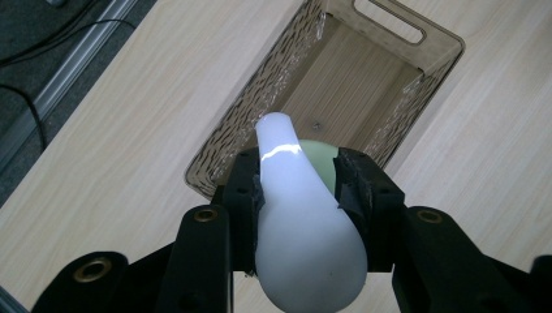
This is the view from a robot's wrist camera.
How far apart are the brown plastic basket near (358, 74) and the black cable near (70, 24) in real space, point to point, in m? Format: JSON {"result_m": 1.215}
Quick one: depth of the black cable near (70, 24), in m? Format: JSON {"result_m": 1.071}
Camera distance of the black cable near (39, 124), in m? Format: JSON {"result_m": 1.048}
